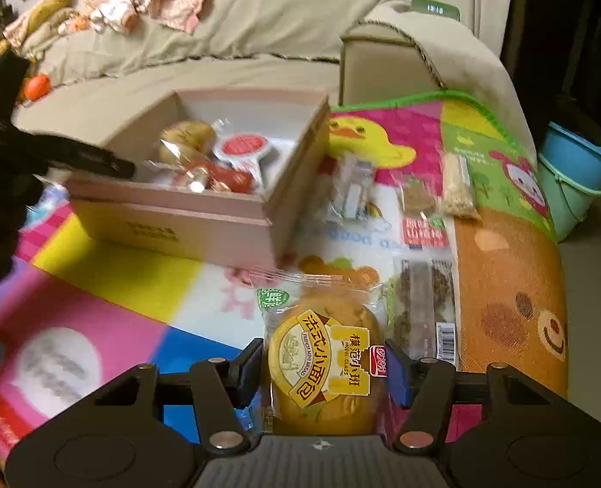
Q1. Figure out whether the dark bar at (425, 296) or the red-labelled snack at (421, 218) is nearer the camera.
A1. The dark bar

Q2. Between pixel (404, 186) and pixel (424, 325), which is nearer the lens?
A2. Pixel (424, 325)

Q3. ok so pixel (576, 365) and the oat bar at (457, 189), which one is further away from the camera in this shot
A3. Pixel (576, 365)

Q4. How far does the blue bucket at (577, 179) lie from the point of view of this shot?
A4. About 76.4 cm

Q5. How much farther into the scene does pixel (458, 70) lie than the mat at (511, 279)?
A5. About 14.3 cm

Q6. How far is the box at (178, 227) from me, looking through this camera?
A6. About 21.6 cm

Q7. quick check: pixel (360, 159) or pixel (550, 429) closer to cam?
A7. Pixel (550, 429)

